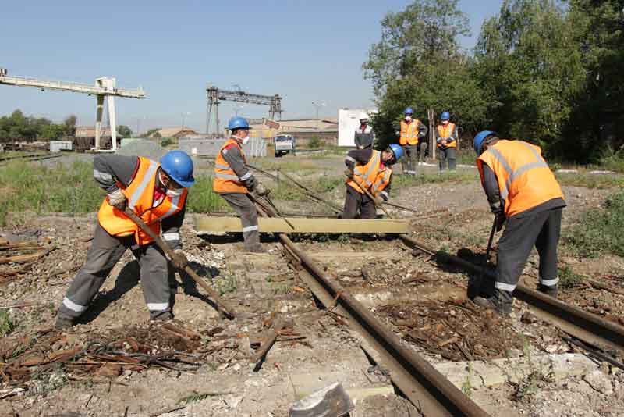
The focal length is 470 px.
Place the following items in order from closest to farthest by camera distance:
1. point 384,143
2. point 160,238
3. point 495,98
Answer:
point 160,238
point 495,98
point 384,143

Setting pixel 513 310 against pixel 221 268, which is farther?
pixel 221 268

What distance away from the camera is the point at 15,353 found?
3.44 meters

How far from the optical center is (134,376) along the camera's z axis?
10.4 feet

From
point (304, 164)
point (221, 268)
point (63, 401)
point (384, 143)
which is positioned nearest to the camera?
point (63, 401)

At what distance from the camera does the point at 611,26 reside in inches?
953

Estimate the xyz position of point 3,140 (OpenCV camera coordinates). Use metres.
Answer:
(-36.57, -8.00, 56.25)

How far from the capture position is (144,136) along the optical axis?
76.6 meters

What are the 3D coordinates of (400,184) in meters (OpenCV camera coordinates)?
(2.26, -0.61, 12.09)

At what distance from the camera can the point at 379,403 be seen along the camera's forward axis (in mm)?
2885

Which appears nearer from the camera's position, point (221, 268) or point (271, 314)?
point (271, 314)

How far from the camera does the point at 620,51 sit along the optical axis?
19344 mm

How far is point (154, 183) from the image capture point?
4.06 m

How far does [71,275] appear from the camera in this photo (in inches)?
206

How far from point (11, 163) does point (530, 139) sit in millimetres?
25123

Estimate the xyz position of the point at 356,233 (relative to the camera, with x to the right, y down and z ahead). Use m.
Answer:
(0.74, 0.42, 7.85)

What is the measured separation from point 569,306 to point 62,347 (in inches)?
164

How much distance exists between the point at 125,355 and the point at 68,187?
8083 mm

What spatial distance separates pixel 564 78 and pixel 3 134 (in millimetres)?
63259

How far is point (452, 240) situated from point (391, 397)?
15.5 ft

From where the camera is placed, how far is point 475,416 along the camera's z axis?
2475 millimetres

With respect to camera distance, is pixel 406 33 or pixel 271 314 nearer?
pixel 271 314

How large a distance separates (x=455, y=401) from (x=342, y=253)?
4.06 metres
